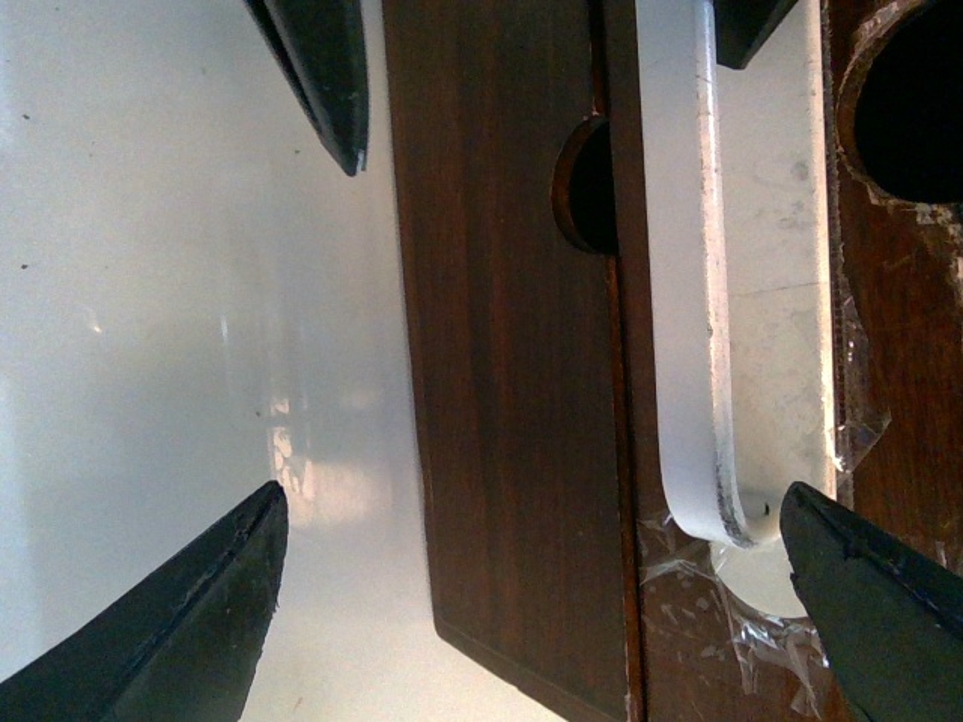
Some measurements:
How far to the side of the end effector does the half-round notch located at (586,188) lie?
(a) right 0.9 inches
(b) left 0.9 inches
(a) right 0.9 inches
In the robot's wrist image, does the tool tip move up or down to aim at the half-round notch located at (586,188)?
(a) up
(b) down
(a) up
Determine the axial distance between the fingertips and the half-round notch located at (586,188).
(a) 7.9 inches
(b) 16.1 inches
(c) 3.9 inches
(d) 32.7 inches
(c) 3.9 inches
